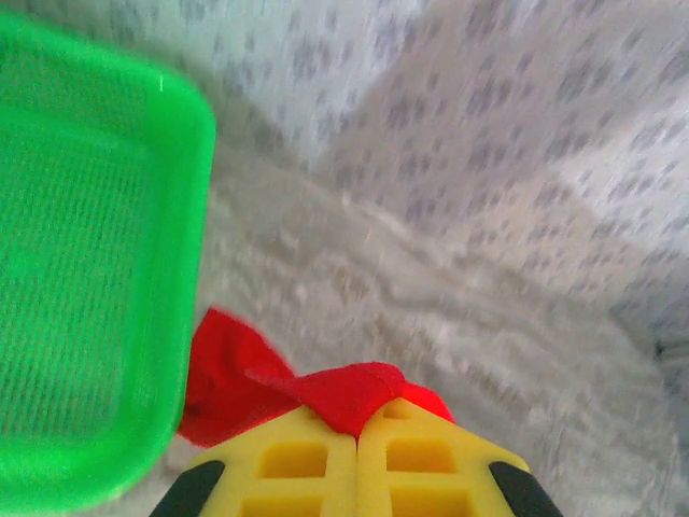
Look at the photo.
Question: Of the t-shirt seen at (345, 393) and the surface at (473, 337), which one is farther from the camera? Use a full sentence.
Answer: In this photo, of the surface at (473, 337) and the t-shirt seen at (345, 393), the more distant one is the surface at (473, 337).

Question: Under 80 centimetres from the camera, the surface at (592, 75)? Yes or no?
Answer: yes

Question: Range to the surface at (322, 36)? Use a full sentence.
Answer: In camera coordinates, the surface at (322, 36) has a depth of 40.1 centimetres.

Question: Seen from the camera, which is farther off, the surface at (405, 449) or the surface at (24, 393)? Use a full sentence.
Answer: Of the surface at (405, 449) and the surface at (24, 393), the one with the larger depth is the surface at (24, 393).

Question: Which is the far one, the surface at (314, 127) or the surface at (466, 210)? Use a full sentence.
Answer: Of the surface at (314, 127) and the surface at (466, 210), the more remote from the camera is the surface at (466, 210).

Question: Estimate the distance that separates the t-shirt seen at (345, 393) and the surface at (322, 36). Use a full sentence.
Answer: The distance from the t-shirt seen at (345, 393) to the surface at (322, 36) is 39.9 centimetres.

